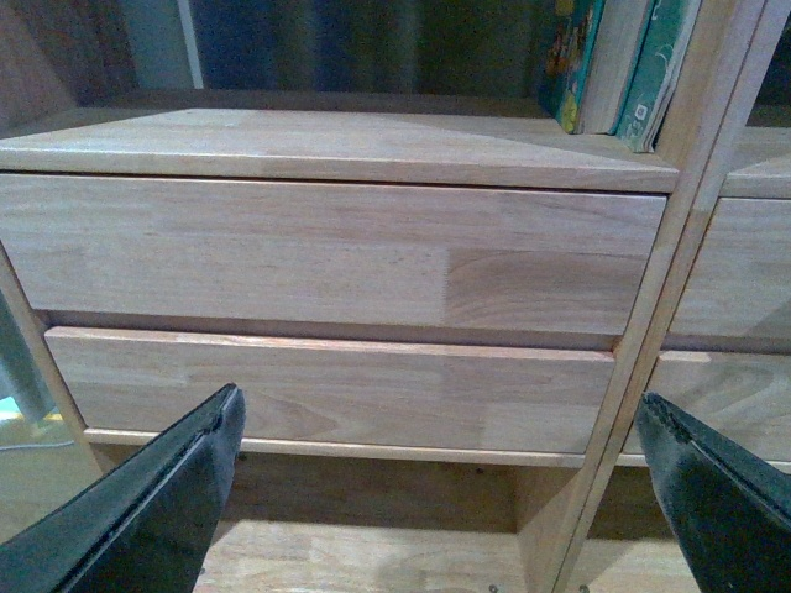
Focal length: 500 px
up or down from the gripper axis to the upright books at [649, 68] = up
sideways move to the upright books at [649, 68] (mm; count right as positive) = 198
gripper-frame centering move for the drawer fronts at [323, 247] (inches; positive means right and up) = (-2.7, -3.9)
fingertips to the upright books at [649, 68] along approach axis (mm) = 359
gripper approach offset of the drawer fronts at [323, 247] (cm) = 30.5
